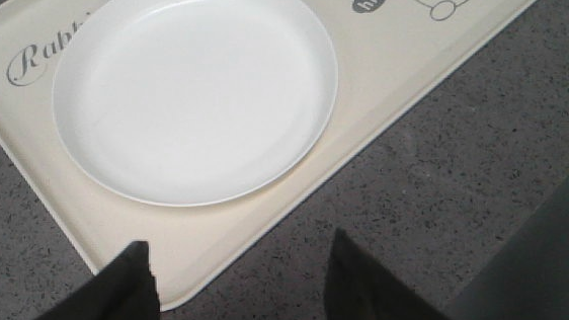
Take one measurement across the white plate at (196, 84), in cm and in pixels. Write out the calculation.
Physical span ≈ 18.3 cm
Opposite edges: (54, 88), (335, 88)
Span in pixels = 335 - 54 = 281 px
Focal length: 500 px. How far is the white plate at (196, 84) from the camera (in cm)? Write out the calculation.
Depth = focal length × physical span / span in pixels = 500 × 18.3 / 281 = 32.6 cm
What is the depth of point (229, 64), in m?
0.344
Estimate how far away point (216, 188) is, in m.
0.301
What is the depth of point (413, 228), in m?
0.283
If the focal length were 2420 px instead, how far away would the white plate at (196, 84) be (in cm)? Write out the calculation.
Depth = focal length × physical span / span in pixels = 2420 × 18.3 / 281 = 157.6 cm
